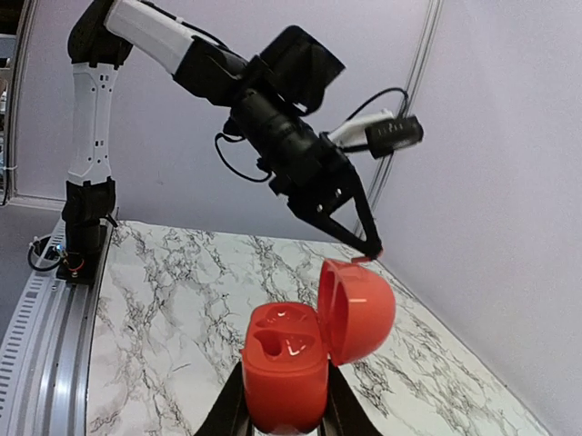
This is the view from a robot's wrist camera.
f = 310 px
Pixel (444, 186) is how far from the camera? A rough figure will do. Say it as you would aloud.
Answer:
Seventy-five centimetres
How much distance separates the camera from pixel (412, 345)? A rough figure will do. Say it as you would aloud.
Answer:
Fifty-four centimetres
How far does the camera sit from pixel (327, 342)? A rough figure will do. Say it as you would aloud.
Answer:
Seven centimetres
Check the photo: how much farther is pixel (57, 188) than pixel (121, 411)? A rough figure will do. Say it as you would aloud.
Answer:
Thirty-six centimetres
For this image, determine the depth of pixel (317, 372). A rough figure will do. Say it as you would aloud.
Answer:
Six centimetres
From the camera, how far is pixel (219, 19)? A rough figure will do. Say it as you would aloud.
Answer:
Sixty-one centimetres
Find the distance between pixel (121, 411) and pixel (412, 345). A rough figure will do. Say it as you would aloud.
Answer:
Fifty-one centimetres
